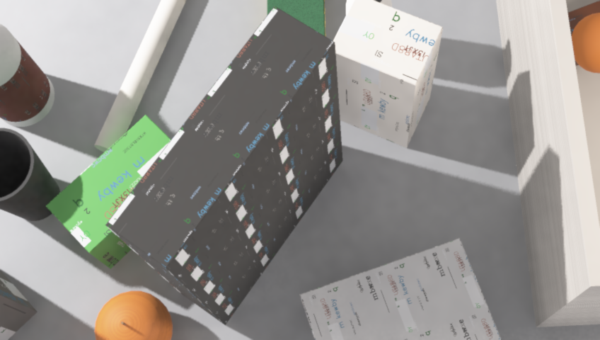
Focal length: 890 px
distance camera the box seen at (240, 168)
Give it in inches. Leave out the unit.
25.3
distance camera the cup seen at (15, 173)
Give it in inches. Leave out the unit.
36.7
distance camera the point at (579, 312)
Give it in inches. Leave out the unit.
31.1
distance camera the point at (593, 69)
Give it in inches. Leave out the unit.
34.5
